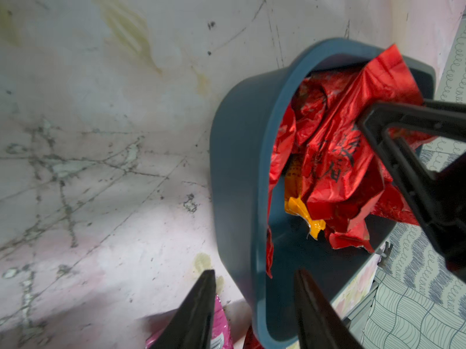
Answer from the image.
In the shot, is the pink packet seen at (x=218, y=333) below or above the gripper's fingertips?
below
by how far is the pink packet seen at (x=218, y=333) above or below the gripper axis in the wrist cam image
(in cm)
7.8 down
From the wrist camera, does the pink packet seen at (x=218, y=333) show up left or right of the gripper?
left
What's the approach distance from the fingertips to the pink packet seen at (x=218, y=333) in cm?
1.6
